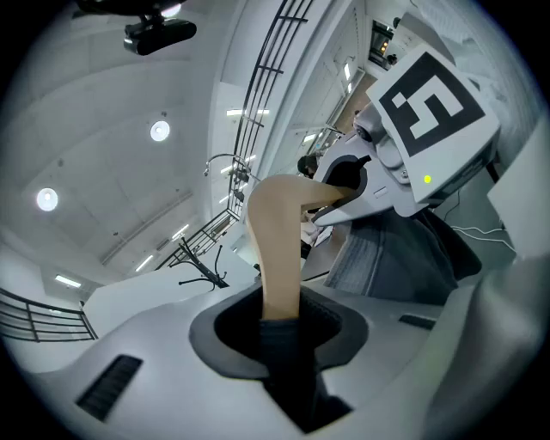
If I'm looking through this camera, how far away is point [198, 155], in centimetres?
449.8 centimetres
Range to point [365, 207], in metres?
0.109 metres
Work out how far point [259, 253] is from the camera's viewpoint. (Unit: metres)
0.094 metres
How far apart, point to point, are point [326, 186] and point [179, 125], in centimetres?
525.0 centimetres
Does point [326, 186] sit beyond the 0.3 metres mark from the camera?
no
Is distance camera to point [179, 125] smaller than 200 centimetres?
no
